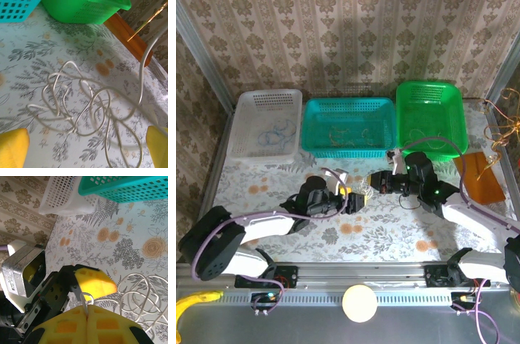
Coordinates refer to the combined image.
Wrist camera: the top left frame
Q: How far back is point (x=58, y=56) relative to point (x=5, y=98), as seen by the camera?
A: 8.8 centimetres
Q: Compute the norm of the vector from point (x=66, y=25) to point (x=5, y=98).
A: 23.3 centimetres
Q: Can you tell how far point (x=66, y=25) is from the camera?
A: 33.2 centimetres
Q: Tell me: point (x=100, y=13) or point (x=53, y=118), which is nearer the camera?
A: Point (x=53, y=118)
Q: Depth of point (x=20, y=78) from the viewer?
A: 20.0 centimetres
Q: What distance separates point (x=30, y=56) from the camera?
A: 22.9 centimetres
